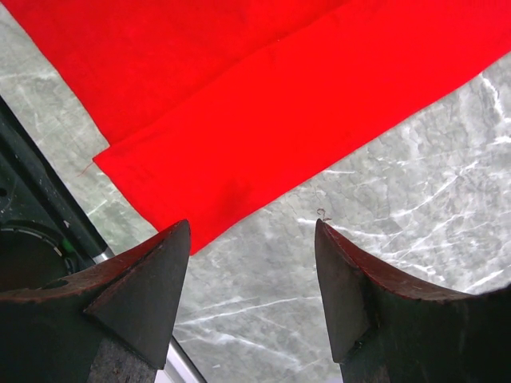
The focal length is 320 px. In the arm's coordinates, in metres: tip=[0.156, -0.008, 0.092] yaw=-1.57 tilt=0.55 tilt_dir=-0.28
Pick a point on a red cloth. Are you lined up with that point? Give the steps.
Red cloth: pixel (222, 104)
Spot straight below the gripper: (236, 175)
Offset right in the image ≈ -0.008 m
Offset up in the image ≈ 0.051 m
Image right, in the arm's axes = (cos(yaw), sin(yaw)) = (cos(-1.57), sin(-1.57)) = (0.001, -1.000)
Image up, in the arm's axes = (-sin(yaw), cos(yaw)) = (1.000, 0.001)
Move = offset right × image right + offset up × image up = -0.008 × (0.001, -1.000) + 0.051 × (1.000, 0.001) = (0.051, 0.008) m
New position = tip + move = (0.156, -0.008) + (0.051, 0.008) = (0.207, 0.000) m
Length of the move = √(0.051² + 0.008²) = 0.052 m
Lined up (within 0.02 m)? 0.052 ≥ 0.02, so no
